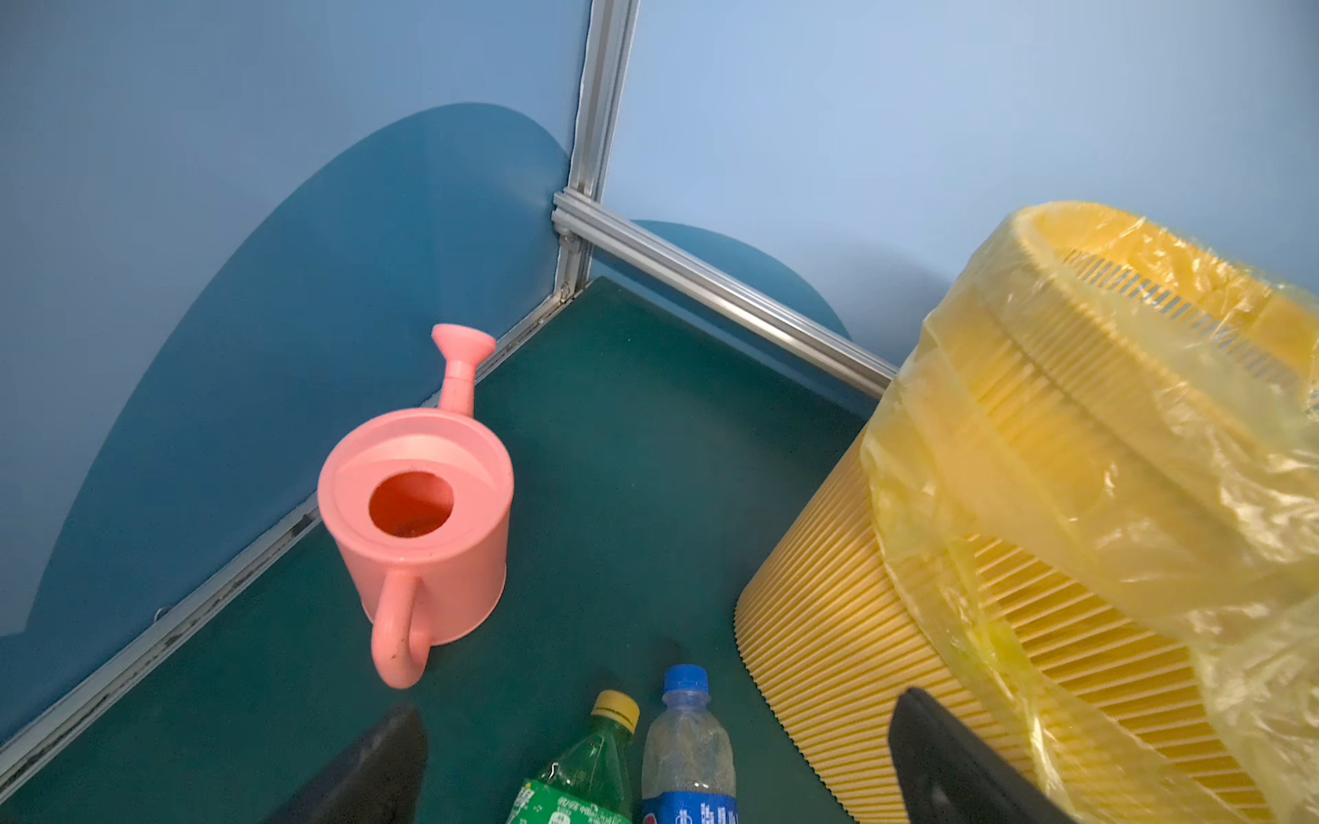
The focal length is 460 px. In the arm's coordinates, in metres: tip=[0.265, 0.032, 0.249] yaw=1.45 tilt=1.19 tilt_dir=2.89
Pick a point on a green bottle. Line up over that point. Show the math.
Green bottle: pixel (593, 771)
Where the gripper would land: (522, 818)
Error right in the picture ≈ 0.035 m
Error up in the picture ≈ 0.018 m
Picture right, in the arm's axes = (cos(yaw), sin(yaw)) = (cos(1.45), sin(1.45)) = (0.121, 0.993)
Picture up, in the arm's axes = (-sin(yaw), cos(yaw)) = (-0.993, 0.121)
Move = error right × picture right + error up × picture up = 0.035 × (0.121, 0.993) + 0.018 × (-0.993, 0.121) = (-0.014, 0.037) m
Target = tip + move = (0.265, 0.032) + (-0.014, 0.037) = (0.251, 0.069) m
Distance to move = √((-0.014)² + 0.037²) = 0.040 m
Lined up before moving (within 0.02 m)? 0.040 ≥ 0.02, so no
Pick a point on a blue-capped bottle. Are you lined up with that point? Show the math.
Blue-capped bottle: pixel (688, 749)
Where the gripper would land: (522, 818)
Error right in the picture ≈ 0.087 m
Error up in the picture ≈ 0.028 m
Picture right, in the arm's axes = (cos(yaw), sin(yaw)) = (cos(1.45), sin(1.45)) = (0.121, 0.993)
Picture up, in the arm's axes = (-sin(yaw), cos(yaw)) = (-0.993, 0.121)
Move = error right × picture right + error up × picture up = 0.087 × (0.121, 0.993) + 0.028 × (-0.993, 0.121) = (-0.017, 0.090) m
Target = tip + move = (0.265, 0.032) + (-0.017, 0.090) = (0.248, 0.122) m
Distance to move = √((-0.017)² + 0.090²) = 0.092 m
Lined up (within 0.02 m)? 0.092 ≥ 0.02, so no
